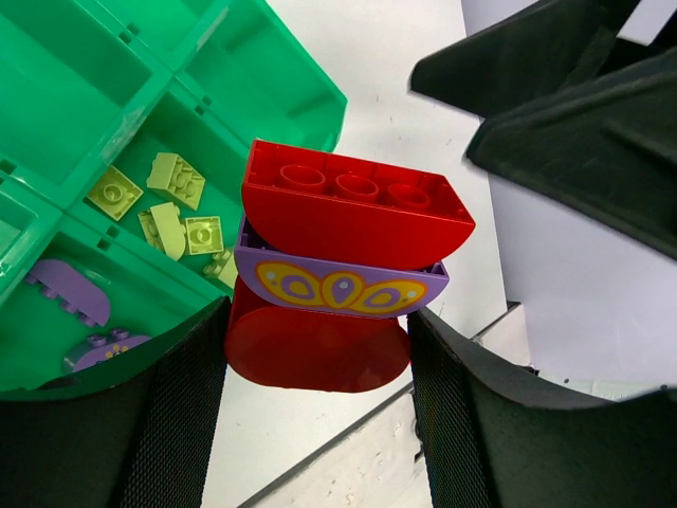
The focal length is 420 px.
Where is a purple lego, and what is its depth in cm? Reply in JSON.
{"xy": [61, 280], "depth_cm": 28.0}
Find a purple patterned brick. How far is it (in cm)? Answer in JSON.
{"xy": [99, 348], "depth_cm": 29.3}
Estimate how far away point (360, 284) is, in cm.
11.8
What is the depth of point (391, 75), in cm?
59.0
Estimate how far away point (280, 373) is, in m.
0.14
